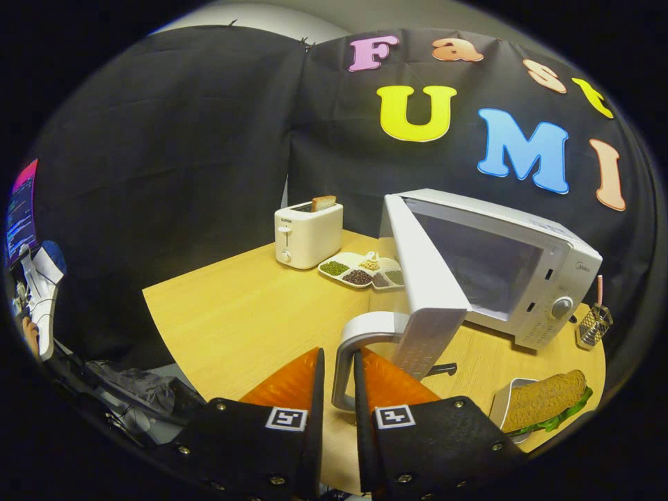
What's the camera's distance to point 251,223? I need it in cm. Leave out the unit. 103.3
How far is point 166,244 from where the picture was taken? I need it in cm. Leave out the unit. 73.5
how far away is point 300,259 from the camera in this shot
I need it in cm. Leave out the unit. 59.4
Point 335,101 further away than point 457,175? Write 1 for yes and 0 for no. 1
